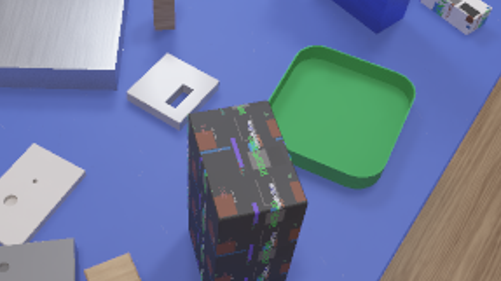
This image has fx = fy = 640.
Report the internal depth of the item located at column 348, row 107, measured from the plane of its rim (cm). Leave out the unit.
1.9
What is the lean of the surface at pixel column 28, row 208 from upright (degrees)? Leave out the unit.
90
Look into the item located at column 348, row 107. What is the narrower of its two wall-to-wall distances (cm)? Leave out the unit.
12.5
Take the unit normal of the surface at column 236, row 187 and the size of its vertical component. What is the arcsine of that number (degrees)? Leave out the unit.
90
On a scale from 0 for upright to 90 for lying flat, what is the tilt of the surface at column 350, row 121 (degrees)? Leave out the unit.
90
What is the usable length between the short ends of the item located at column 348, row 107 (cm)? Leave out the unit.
14.2
